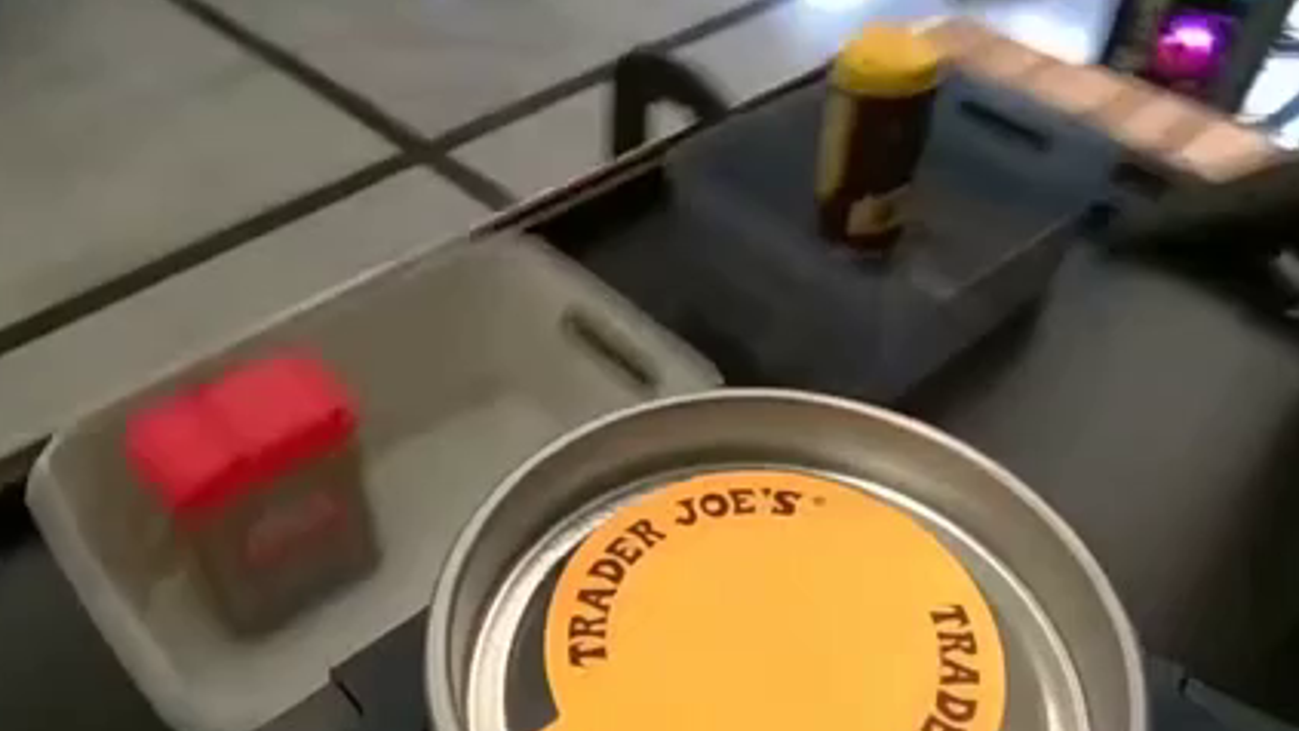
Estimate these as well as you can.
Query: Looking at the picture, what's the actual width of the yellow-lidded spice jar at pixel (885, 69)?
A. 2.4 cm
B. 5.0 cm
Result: B.
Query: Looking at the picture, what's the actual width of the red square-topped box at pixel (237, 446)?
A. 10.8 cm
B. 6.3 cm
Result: B.
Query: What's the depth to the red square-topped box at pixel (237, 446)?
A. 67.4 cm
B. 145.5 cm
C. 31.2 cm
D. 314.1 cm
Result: C.
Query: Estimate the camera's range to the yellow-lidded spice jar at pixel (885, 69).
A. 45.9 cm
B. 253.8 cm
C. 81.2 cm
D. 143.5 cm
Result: A.
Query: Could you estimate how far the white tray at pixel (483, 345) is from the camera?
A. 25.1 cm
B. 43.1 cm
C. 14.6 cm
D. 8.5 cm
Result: B.
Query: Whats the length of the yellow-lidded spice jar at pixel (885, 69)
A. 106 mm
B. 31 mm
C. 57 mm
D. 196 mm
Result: A.
